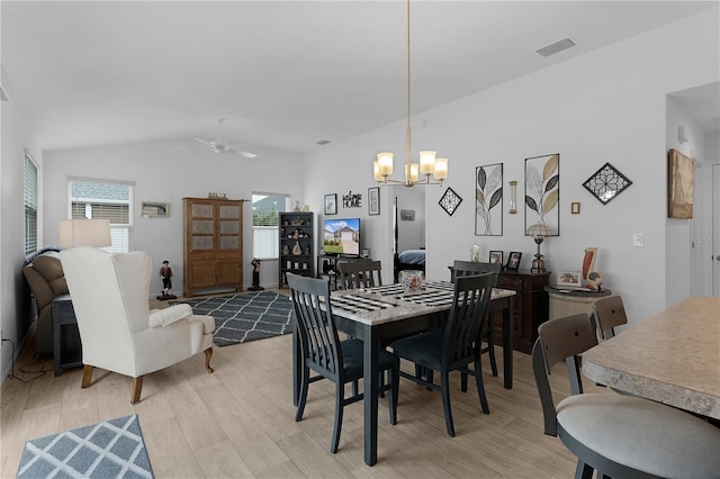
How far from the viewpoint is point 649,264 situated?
344 centimetres

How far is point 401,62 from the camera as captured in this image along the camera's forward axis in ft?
12.8

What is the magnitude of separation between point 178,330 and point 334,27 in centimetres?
284

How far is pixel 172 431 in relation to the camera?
238 centimetres

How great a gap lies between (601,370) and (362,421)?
196 centimetres

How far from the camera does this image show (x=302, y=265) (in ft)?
26.0

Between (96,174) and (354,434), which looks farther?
(96,174)

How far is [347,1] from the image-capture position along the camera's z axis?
9.34 ft

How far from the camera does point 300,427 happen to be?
2420 mm

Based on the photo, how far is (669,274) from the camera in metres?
3.43

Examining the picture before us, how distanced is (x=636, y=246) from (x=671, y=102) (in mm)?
1343

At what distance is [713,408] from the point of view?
0.73 m

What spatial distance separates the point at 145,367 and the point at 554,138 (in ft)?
14.5

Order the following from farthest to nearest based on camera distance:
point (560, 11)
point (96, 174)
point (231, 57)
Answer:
point (96, 174)
point (231, 57)
point (560, 11)

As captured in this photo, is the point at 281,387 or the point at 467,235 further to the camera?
the point at 467,235

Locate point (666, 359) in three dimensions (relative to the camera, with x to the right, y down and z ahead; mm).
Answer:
(772, 302, 946)

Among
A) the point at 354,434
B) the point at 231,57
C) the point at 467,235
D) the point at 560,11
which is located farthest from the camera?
the point at 467,235

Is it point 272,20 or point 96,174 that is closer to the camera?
point 272,20

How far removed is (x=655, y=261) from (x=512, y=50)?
7.84ft

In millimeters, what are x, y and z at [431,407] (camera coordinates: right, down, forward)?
(513, 1207, 2695)

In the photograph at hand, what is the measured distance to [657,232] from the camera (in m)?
3.39

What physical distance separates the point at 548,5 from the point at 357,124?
3.59 meters

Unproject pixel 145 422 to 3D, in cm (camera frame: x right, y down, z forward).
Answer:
(-142, 121, 248)
